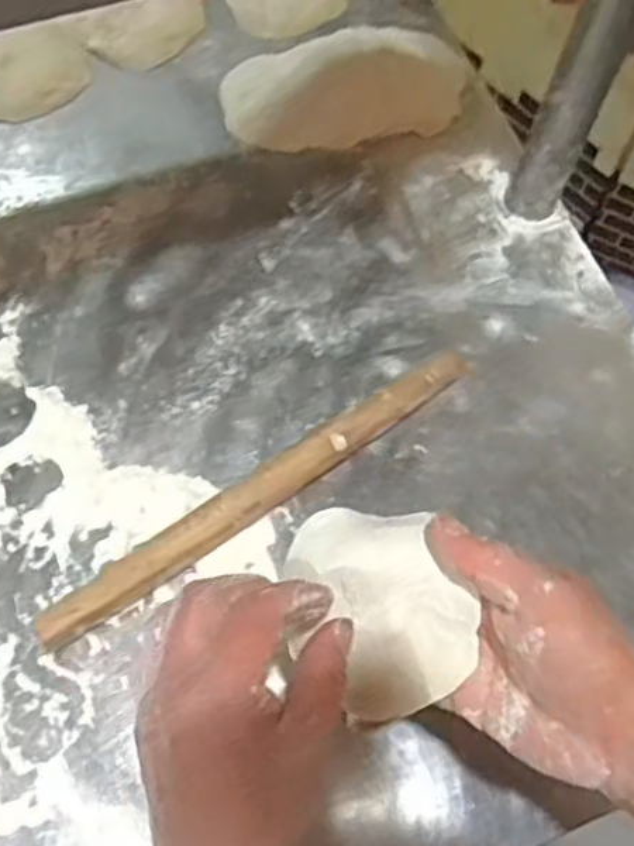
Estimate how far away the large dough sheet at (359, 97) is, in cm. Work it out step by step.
Edge pixels: (221, 106), (470, 68)
Actual size ≈ 19.3 cm
Apparent size = √((470 − 221)² + (106 − 68)²) = 252 px
Focal length ≈ 890 px
Depth = focal length × actual size ÷ apparent size = 890 × 19.3 ÷ 252 = 68.2 cm
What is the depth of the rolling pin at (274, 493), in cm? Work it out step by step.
Edge pixels: (38, 638), (462, 359)
Actual size ≈ 31.6 cm
Apparent size = √((462 − 38)² + (638 − 359)²) = 508 px
Depth = focal length × actual size ÷ apparent size = 890 × 31.6 ÷ 508 = 55.4 cm
